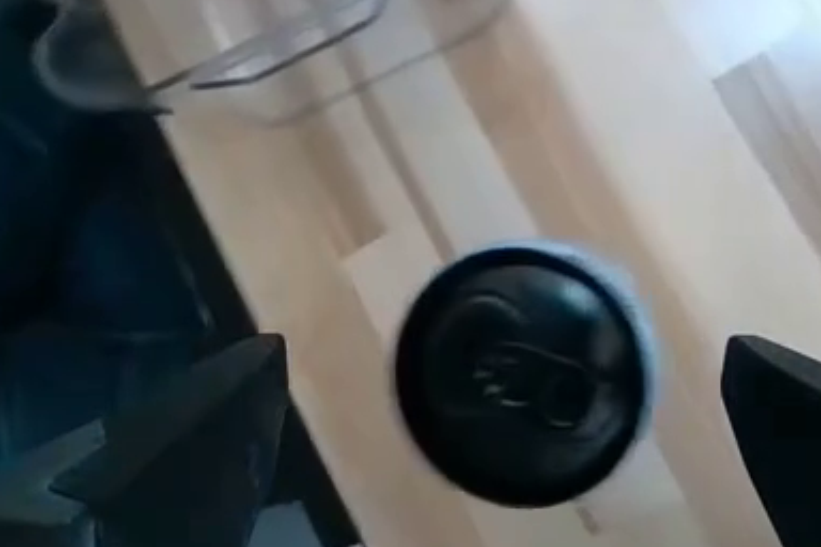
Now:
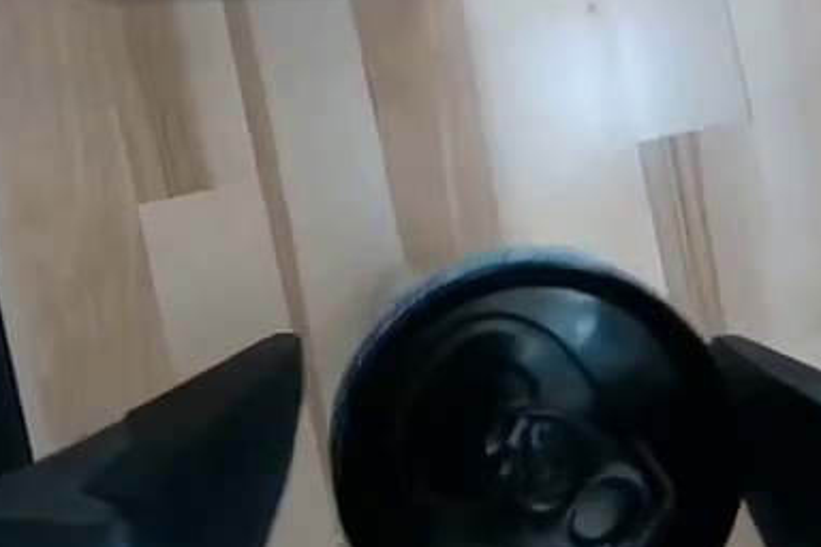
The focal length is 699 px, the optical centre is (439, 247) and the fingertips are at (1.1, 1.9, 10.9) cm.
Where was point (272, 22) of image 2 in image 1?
[394, 96]
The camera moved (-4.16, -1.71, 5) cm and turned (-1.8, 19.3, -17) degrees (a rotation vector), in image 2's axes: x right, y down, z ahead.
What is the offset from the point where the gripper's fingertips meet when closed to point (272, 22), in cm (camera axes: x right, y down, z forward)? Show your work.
Match in image 1: (394, 96)
Lens distortion: small
Without the rotation = (394, 96) rotated by (1.8, -19.3, 17) degrees = (201, 18)
Disparity in x = 201 - 272 = -71 px
Pixels from centre = 201 - 439 = -238 px
Depth = (focal length * move right - pixels from centre * move ahead) / disparity = (699 * (-4.16) - (-238) * 5) / (-71) = (-2907.84 - (-1190)) / (-71) = -1717.84 / (-71) = 24.2 cm
Right of the camera = (x - centre x) * depth / focal length = (272 - 439) * 24.2 / 699 = -5.8 cm
Down from the camera = (y - centre y) * depth / focal length = (22 - 247) * 24.2 / 699 = -7.8 cm
Offset = (right, down, depth) - fingertips = (-5.8, -7.8, 24.2) - (1.1, 1.9, 10.9) = (-6.9, -9.7, 13.3) cm
Would closing now pinch that exact spot? no
